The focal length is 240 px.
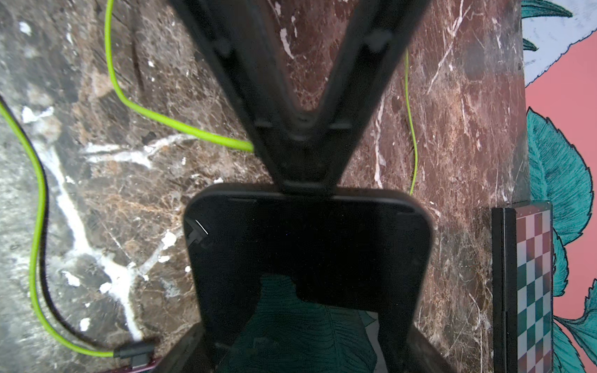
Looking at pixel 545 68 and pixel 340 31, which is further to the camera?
pixel 545 68

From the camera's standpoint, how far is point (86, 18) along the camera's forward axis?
13.2 centimetres

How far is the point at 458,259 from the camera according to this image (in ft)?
1.011

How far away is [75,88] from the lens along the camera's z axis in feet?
0.424

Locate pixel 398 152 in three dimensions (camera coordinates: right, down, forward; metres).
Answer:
(0.107, -0.033, 0.253)

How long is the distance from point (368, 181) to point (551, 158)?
17.10 inches

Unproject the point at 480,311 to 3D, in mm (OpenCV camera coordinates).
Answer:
(266, 171, 336)

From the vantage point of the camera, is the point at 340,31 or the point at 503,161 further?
the point at 503,161

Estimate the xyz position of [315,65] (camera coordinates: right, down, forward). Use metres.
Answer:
(0.015, -0.094, 0.204)

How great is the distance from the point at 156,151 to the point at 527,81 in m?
0.605

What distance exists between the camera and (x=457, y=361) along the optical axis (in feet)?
1.001

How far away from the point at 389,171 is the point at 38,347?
277 millimetres

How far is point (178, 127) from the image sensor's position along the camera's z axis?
15.1 centimetres

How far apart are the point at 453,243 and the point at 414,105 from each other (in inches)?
6.79

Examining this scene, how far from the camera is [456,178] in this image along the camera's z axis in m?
0.307

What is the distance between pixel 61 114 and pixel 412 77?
29.7cm

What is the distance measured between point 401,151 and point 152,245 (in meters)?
0.239

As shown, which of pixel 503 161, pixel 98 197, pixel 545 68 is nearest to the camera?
pixel 98 197

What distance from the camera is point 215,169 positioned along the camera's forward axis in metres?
0.162

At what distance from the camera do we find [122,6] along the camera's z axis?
14.1 centimetres

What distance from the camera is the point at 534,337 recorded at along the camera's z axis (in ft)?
1.173

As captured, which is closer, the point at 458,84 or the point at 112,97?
the point at 112,97

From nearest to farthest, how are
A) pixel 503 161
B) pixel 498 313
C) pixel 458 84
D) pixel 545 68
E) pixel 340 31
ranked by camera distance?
pixel 340 31
pixel 458 84
pixel 498 313
pixel 503 161
pixel 545 68
